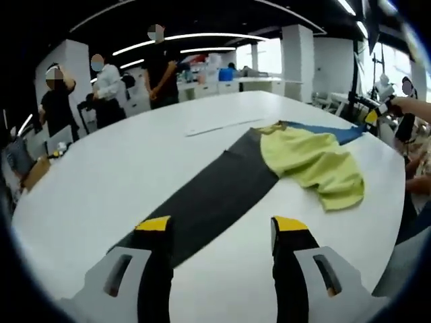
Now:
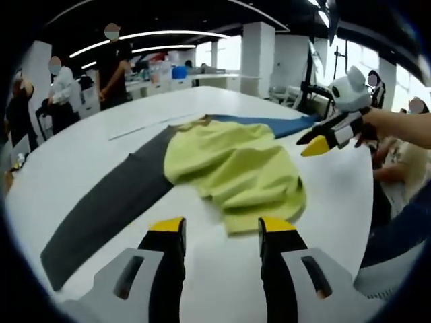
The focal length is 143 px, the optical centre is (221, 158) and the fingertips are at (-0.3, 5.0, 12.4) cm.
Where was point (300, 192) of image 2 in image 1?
[361, 185]
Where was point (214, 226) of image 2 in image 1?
[315, 205]
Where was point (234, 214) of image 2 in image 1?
[326, 198]
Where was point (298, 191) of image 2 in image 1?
[361, 185]
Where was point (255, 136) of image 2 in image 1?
[328, 143]
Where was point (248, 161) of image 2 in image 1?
[331, 161]
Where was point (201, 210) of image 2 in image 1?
[304, 196]
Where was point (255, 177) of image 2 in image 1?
[336, 173]
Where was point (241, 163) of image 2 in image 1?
[327, 163]
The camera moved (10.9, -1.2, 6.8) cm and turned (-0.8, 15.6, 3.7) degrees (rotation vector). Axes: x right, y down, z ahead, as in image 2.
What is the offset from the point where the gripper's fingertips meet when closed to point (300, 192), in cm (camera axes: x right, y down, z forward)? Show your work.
In image 1: (361, 185)
Lens distortion: too large to triangulate
Depth ≈ 16.3 cm
Right of the camera ≈ 10.3 cm
Down from the camera ≈ 4.3 cm
From the fingertips = (right, down, depth) - fingertips = (10.3, 4.3, 16.3) - (-0.3, 5.0, 12.4) = (10.6, -0.7, 3.9) cm
Would the fingertips close on that exact spot? no
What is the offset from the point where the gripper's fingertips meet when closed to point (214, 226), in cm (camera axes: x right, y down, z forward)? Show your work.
In image 1: (315, 205)
Lens distortion: too large to triangulate
Depth ≈ 15.0 cm
Right of the camera ≈ -0.8 cm
Down from the camera ≈ 7.7 cm
From the fingertips = (right, down, depth) - fingertips = (-0.8, 7.7, 15.0) - (-0.3, 5.0, 12.4) = (-0.5, 2.7, 2.6) cm
Would the fingertips close on that exact spot? no
